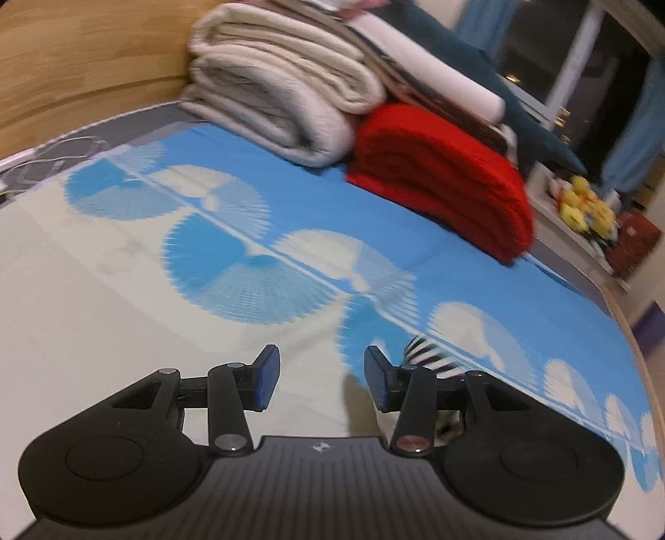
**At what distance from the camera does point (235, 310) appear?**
39.4 cm

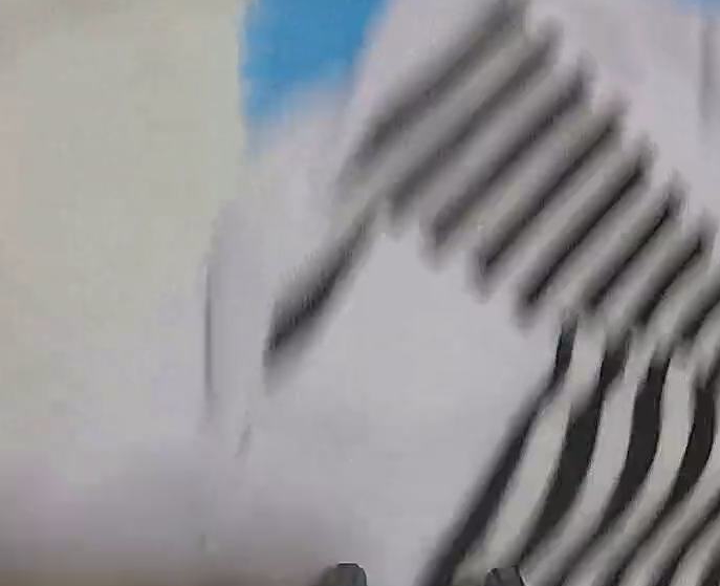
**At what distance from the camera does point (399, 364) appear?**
20.9 cm

